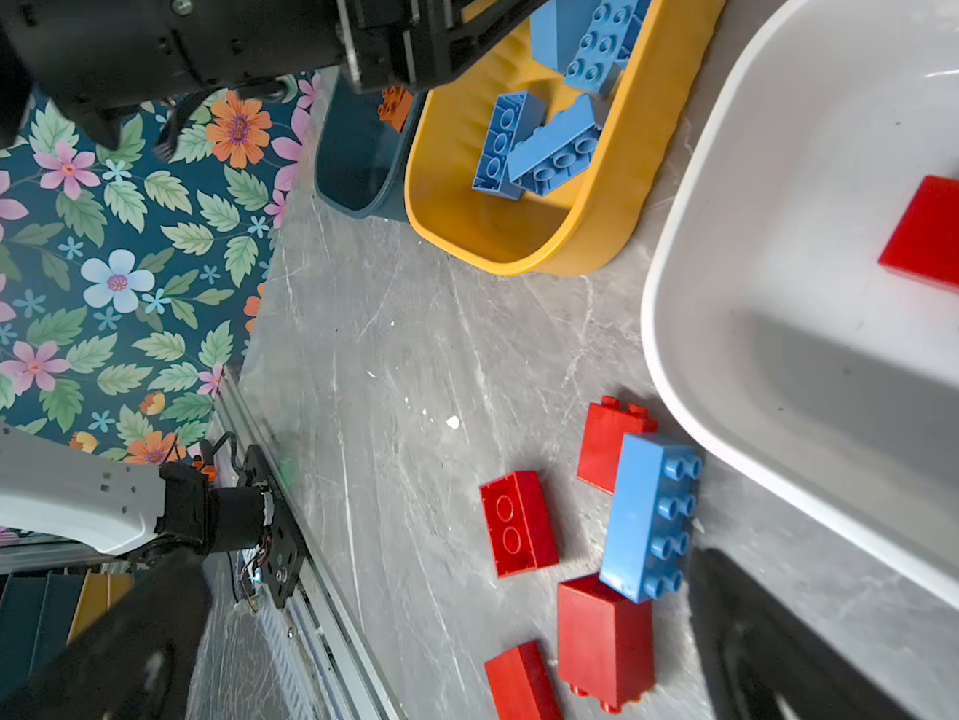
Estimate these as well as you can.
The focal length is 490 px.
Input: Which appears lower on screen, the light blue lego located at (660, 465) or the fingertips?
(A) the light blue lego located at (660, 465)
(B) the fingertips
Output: (B)
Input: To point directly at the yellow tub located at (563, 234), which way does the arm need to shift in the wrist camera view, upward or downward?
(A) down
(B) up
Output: (B)
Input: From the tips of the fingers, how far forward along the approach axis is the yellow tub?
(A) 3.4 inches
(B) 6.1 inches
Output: (B)
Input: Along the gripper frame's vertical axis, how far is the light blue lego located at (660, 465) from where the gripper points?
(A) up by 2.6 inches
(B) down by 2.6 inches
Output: (B)
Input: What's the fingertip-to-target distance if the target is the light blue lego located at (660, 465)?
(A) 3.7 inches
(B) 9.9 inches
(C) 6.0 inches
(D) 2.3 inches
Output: (C)
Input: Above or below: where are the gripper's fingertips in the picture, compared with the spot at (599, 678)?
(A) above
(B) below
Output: (A)
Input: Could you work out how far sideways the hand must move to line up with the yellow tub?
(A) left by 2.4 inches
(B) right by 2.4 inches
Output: (B)
